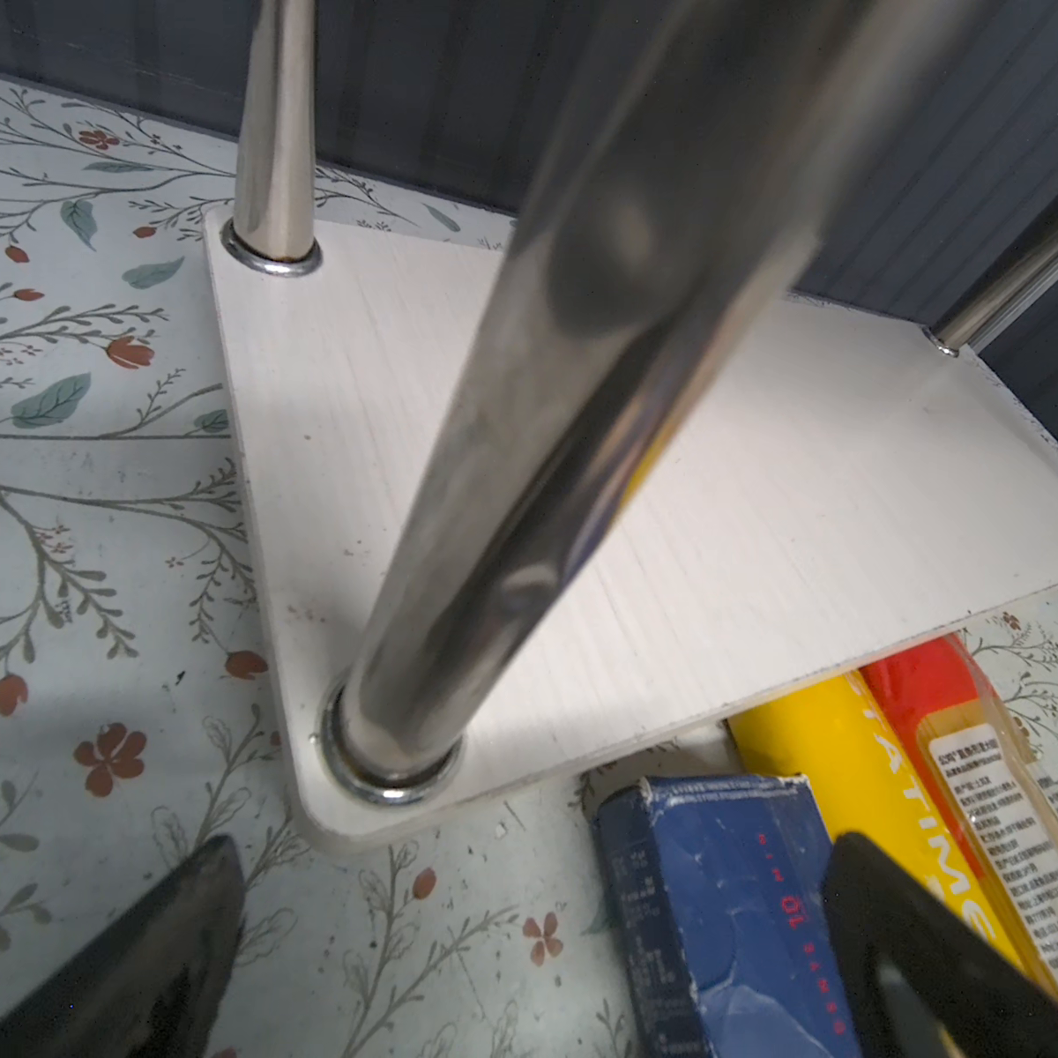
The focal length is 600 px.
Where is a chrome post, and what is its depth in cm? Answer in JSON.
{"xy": [695, 185], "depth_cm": 3.7}
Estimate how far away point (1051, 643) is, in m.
0.387
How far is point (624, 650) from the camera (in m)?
0.164
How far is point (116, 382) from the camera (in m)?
0.224
